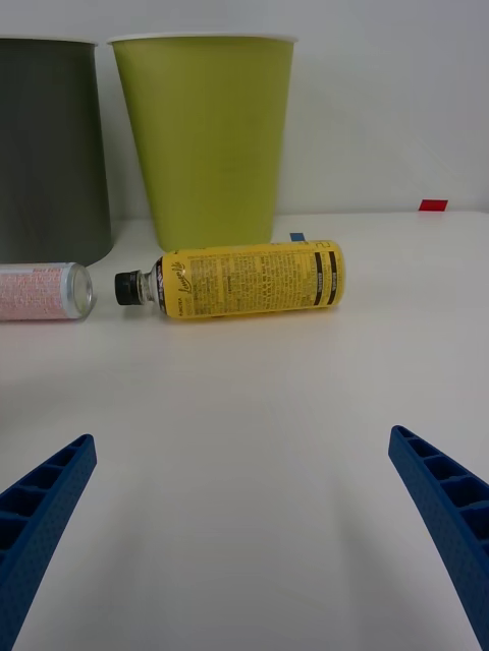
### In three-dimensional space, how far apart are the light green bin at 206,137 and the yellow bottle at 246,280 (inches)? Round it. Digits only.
7

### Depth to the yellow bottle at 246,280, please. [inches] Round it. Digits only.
14

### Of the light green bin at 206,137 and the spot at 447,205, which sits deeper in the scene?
spot at 447,205

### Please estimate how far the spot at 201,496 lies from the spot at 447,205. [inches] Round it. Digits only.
24

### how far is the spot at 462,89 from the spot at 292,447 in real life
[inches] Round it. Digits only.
22

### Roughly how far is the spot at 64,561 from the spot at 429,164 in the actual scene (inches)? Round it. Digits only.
26

